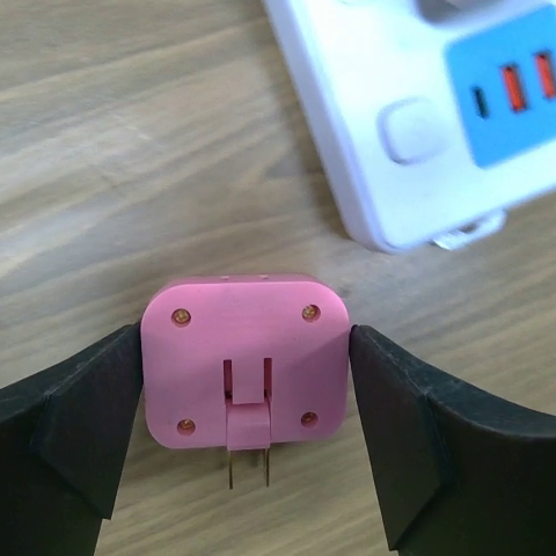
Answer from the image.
**Question:** Which direction in the picture, left or right, would the power strip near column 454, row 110 travel if it were pushed directly away from the gripper?
**Answer:** right

**Question:** In standard image coordinates, where y grows downward, which of the power strip or the pink plug has the smaller y value?
**Answer:** the power strip

**Question:** Starting your eye at the power strip in the image and moving it to the pink plug, does your gaze move left or right?
**Answer:** left

**Question:** Plotting raw top-origin pixel (x, y) centers on a standard y-up chart, which point sits nearer the chart's bottom, the power strip or the pink plug?
**Answer:** the power strip

